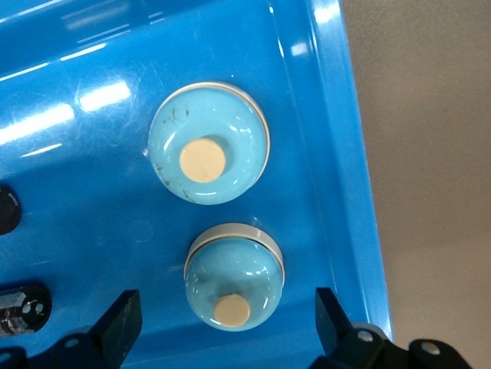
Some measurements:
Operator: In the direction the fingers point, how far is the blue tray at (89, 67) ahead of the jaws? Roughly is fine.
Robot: 1 cm.
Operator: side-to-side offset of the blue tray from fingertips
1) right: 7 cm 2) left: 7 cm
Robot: 2)
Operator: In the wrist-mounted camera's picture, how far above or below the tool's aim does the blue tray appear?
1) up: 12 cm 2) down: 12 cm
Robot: 1)
